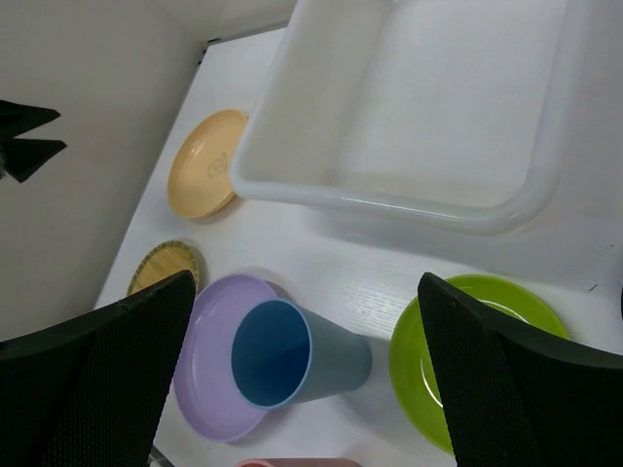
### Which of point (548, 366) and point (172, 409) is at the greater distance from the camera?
point (172, 409)

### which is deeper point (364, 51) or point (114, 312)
point (364, 51)

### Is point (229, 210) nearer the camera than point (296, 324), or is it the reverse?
point (296, 324)

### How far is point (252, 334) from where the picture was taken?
34.3 cm

